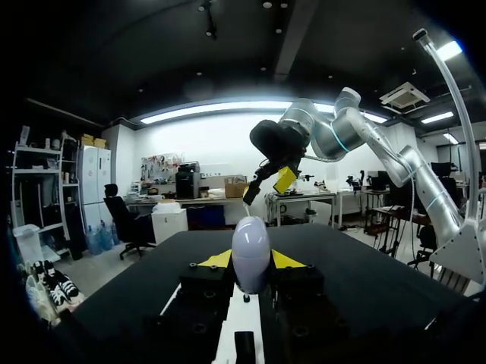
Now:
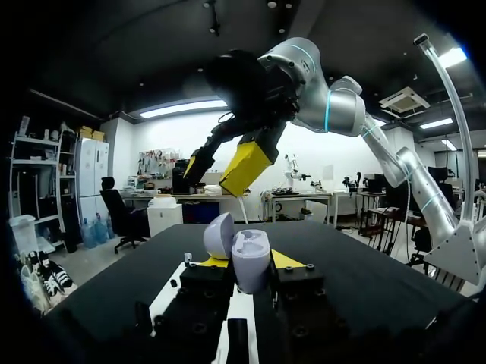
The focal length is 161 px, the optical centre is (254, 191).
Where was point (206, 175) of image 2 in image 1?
[210, 178]
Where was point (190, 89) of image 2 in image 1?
[190, 93]
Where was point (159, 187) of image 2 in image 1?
[162, 192]
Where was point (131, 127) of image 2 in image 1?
[133, 133]
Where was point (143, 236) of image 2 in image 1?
[149, 242]
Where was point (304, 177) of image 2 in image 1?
[307, 177]
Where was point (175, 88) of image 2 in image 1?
[175, 92]
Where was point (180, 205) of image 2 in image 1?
[184, 210]
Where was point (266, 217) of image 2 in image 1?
[270, 219]
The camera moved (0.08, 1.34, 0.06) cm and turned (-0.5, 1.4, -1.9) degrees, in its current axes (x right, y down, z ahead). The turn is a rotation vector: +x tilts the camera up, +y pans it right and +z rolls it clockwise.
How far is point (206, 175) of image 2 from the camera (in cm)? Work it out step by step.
Same point in image 1: (210, 178)
Lens distortion: small
Corrected for the turn = (210, 178) rotated by (0.5, -1.4, 1.9) degrees = (206, 175)
Shift in x = 206 - 206 = 0 px, too small to triangulate
Depth ≈ 293.2 cm
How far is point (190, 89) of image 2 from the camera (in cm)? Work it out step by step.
Same point in image 1: (190, 93)
Lens distortion: too large to triangulate
Depth ≈ 258.4 cm
